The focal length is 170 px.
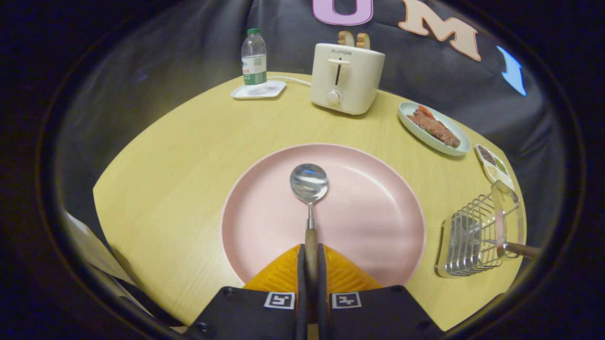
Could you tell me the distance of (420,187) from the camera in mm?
213

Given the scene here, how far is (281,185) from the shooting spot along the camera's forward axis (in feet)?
0.658

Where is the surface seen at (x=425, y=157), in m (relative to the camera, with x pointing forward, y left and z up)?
(0.256, -0.225, 0.029)

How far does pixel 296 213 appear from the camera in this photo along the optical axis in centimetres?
17.9

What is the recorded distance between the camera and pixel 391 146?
27.3cm

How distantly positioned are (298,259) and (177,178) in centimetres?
23.0

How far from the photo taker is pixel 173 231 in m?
0.160

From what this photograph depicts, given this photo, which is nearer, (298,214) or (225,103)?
(298,214)

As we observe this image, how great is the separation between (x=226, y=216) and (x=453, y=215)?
26.5 cm

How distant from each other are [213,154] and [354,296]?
28.1 centimetres

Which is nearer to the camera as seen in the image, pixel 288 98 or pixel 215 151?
pixel 215 151

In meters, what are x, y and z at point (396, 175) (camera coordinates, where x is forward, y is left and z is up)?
(0.184, -0.112, -0.006)

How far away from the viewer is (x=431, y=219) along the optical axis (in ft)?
0.576

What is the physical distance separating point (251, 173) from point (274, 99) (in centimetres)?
29.1

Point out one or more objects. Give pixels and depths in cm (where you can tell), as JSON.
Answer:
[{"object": "wooden-handled utensil", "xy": [520, 250]}, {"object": "small dish", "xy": [493, 165]}, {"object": "spoon", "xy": [309, 194], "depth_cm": 18.8}, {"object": "wire cutlery holder", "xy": [468, 241]}, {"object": "pink plate", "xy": [374, 220], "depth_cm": 17.1}, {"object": "pale wooden desk", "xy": [174, 157], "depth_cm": 25.2}]

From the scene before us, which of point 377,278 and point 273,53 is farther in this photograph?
point 273,53

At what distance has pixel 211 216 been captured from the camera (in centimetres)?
18.1

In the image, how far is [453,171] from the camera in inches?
9.21
